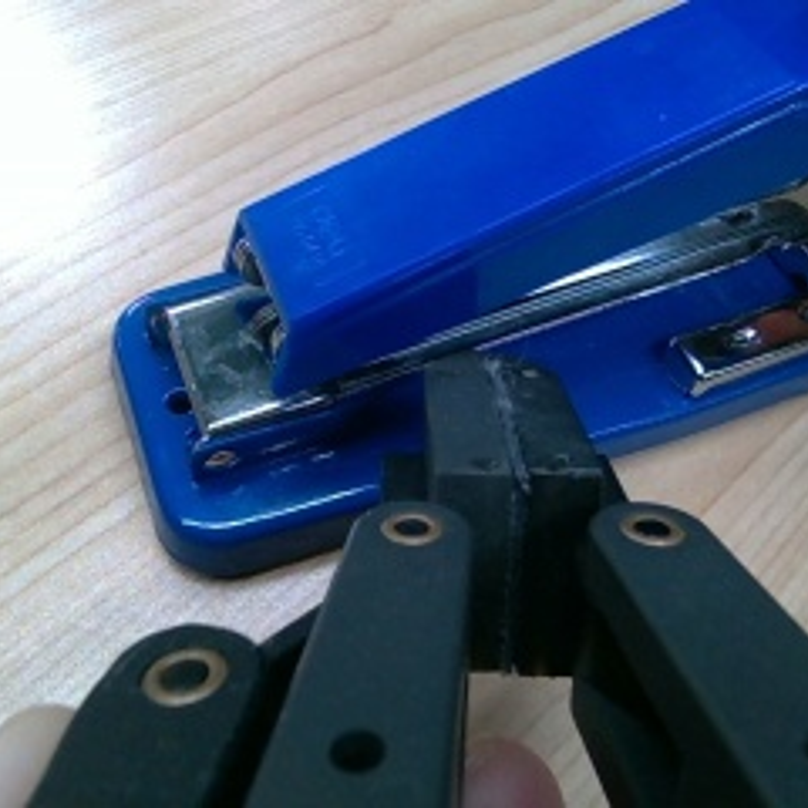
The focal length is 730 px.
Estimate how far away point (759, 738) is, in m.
0.04
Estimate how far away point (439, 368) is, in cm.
8.8
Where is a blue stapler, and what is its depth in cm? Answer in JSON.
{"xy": [577, 230], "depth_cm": 9.4}
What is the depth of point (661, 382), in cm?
12.2
